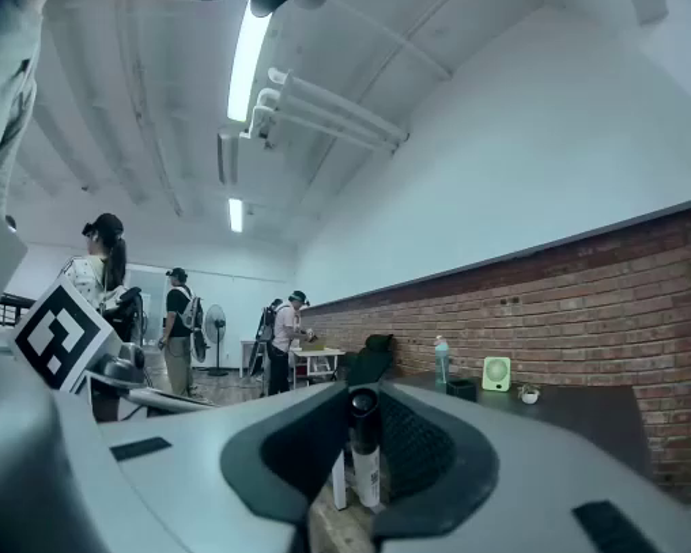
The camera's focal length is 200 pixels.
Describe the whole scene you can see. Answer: You are looking past your gripper's dark fingers into a large room with a white ceiling, long lights and pipes, and a brick lower wall on the right. Several people wearing caps and backpacks are standing in the room, one of them at a white table. On the right, a dark tabletop holds a bottle, a green square-shaped item and a few small things.
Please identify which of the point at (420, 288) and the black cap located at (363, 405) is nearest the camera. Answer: Weighing the point at (420, 288) against the black cap located at (363, 405) for camera distance, the nearer is the black cap located at (363, 405).
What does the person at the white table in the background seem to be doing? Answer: Handling something on the table
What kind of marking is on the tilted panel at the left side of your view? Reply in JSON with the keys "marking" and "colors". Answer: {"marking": "square fiducial-style pattern", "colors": ["black", "white"]}
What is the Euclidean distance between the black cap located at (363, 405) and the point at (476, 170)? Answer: The straight-line distance between the black cap located at (363, 405) and the point at (476, 170) is 1454 mm.
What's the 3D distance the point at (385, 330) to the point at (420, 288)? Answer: A straight line from the point at (385, 330) to the point at (420, 288) would be 605 mm long.
